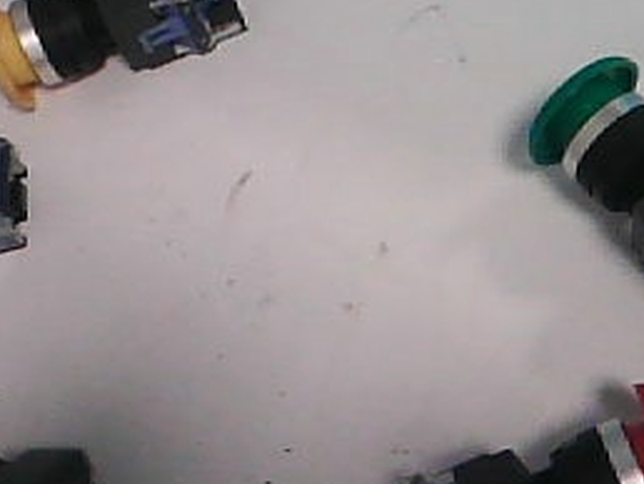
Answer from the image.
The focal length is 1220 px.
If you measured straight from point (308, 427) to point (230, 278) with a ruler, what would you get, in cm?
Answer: 5.2 cm
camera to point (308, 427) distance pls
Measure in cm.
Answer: 33.6 cm
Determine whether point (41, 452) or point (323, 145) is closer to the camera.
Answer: point (41, 452)
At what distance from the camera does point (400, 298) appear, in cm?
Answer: 34.3 cm
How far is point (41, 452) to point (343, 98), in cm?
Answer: 28.1 cm
